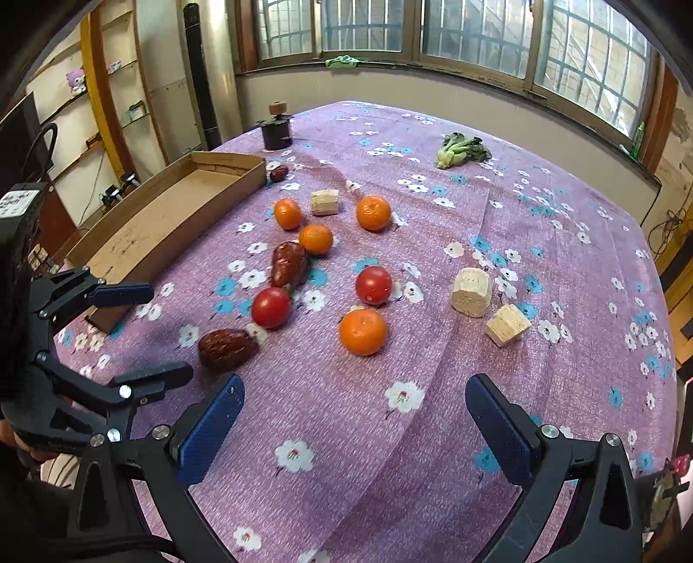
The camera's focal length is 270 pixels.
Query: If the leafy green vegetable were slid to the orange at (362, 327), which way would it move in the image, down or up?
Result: down
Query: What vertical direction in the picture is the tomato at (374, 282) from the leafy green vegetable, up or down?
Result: down
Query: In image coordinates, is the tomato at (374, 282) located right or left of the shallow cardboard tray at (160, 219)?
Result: right
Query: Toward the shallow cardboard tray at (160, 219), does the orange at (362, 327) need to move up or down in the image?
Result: up
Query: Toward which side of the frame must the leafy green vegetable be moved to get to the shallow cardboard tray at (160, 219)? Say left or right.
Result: left
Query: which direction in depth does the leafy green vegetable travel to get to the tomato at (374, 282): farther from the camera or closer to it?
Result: closer
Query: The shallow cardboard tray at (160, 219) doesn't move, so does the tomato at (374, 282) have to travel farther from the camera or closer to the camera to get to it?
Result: farther
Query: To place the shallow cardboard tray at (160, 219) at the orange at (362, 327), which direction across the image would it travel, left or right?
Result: right
